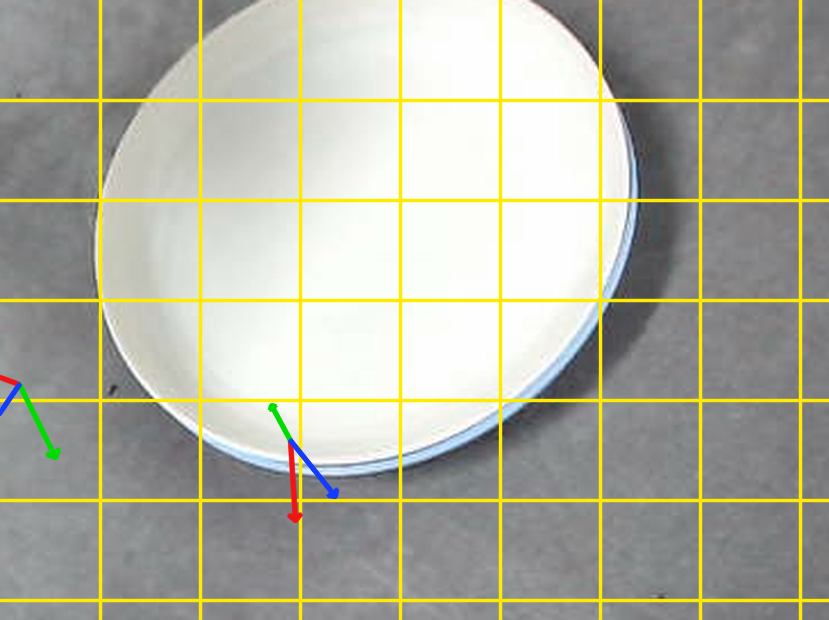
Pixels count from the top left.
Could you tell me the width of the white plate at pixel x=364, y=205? 199 mm
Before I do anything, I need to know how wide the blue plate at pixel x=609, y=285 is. 201 mm
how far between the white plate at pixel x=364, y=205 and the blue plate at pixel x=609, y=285 110 mm
